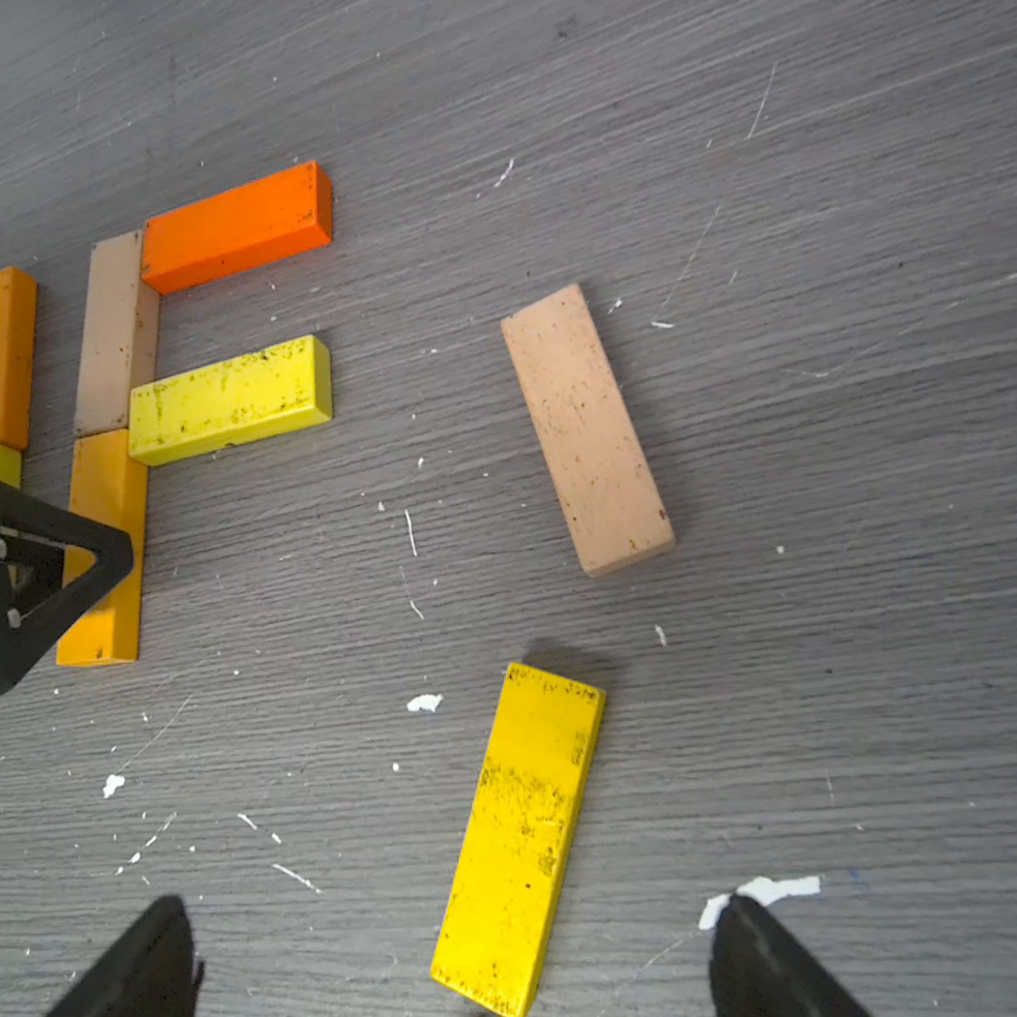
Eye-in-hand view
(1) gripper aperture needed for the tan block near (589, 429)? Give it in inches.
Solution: around 1.2 inches
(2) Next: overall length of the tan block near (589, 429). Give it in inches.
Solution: around 3.5 inches
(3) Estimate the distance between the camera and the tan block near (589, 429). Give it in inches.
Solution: around 8.8 inches
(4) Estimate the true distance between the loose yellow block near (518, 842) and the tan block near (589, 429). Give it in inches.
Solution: around 4.8 inches
